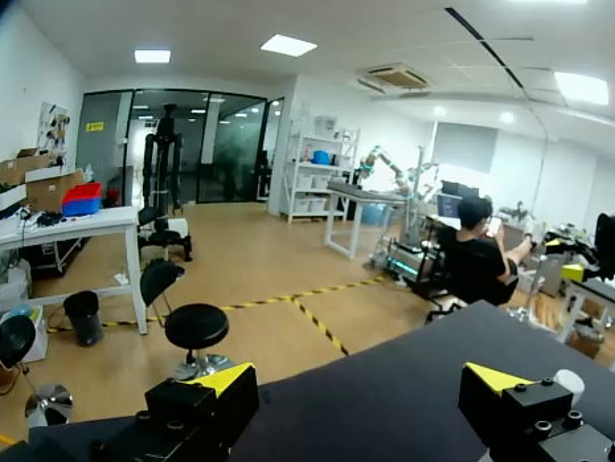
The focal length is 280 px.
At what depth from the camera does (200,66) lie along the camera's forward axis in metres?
3.911

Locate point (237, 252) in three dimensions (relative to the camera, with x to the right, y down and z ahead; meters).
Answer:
(-0.774, 0.219, 3.019)

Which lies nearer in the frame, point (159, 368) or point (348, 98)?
point (159, 368)

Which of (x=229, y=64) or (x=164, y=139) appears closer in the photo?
(x=164, y=139)

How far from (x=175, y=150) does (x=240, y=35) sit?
1.557 m

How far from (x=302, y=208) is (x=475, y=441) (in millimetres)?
4652

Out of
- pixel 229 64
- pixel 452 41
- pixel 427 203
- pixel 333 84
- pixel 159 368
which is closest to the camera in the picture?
pixel 159 368

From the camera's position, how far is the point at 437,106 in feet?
13.825

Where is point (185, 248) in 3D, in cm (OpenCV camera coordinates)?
(-124.9, 14.7, 267.6)

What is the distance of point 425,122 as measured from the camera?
17.010 ft

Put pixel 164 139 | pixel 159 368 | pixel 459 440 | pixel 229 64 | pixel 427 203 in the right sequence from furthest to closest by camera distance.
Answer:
1. pixel 229 64
2. pixel 427 203
3. pixel 164 139
4. pixel 159 368
5. pixel 459 440

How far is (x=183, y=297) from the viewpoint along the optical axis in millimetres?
2004

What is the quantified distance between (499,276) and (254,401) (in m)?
1.730

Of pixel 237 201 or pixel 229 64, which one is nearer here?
pixel 229 64

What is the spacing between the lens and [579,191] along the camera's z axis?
2.702 metres

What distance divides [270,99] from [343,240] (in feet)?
9.947

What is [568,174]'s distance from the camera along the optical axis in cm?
287.7

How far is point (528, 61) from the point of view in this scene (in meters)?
1.706

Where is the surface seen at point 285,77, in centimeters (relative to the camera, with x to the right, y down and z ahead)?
(-48.6, -269.7, 441.0)

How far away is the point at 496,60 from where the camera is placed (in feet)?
6.624

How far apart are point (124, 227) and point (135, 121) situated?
3478 millimetres

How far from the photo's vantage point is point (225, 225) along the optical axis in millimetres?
3875

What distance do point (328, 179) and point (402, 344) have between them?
180.28 inches
